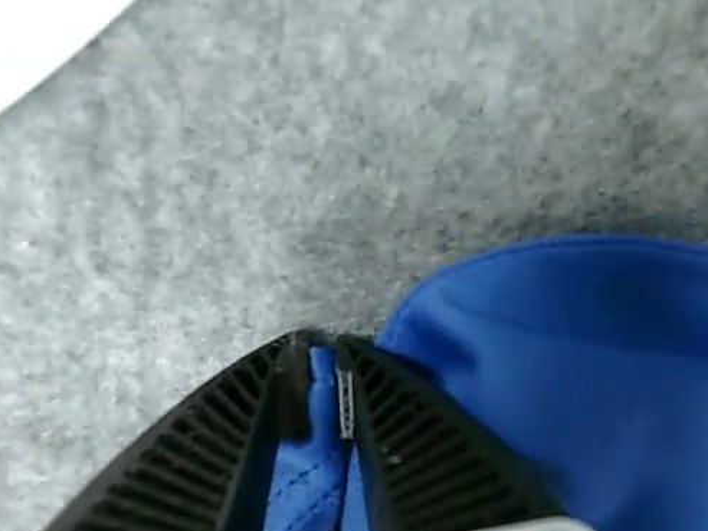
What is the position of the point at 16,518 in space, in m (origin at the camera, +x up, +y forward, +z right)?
(-0.055, 0.144, -0.074)

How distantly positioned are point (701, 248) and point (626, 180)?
16 mm

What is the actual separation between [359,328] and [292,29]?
0.179ft

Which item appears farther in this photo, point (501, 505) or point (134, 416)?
point (134, 416)

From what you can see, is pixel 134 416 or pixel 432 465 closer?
pixel 432 465

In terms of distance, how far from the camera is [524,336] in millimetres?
115

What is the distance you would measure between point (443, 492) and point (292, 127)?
2.42 inches

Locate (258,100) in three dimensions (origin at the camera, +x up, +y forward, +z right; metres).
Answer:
(0.027, 0.107, -0.016)

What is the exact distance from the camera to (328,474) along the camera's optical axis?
126 millimetres

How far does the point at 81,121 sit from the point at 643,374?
105 millimetres

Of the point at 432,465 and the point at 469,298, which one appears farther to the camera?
the point at 469,298

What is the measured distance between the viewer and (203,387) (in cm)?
10.9

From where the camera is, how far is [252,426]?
0.102m

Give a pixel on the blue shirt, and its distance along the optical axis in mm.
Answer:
(595, 384), 116 mm

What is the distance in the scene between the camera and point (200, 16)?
0.334 feet

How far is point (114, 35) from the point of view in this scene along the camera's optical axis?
0.103 meters

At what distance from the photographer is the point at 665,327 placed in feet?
0.366

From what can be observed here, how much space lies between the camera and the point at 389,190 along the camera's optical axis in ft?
0.373
